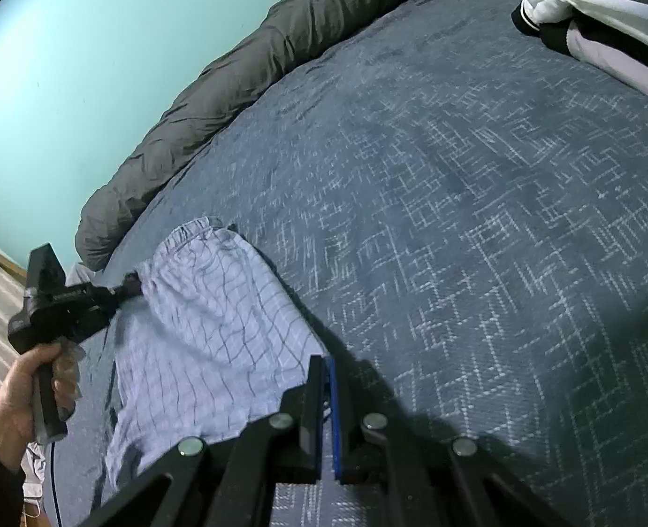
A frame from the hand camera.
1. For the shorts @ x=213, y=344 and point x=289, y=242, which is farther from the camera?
point x=289, y=242
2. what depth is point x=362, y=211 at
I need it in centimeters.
roughly 17.9 cm
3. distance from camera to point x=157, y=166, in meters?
roughly 0.783 m
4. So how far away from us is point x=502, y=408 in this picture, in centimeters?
roughly 7.3 cm
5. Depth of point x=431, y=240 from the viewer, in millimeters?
roughly 131 mm
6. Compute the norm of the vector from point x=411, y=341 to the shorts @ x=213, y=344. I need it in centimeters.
roughly 13.1 cm
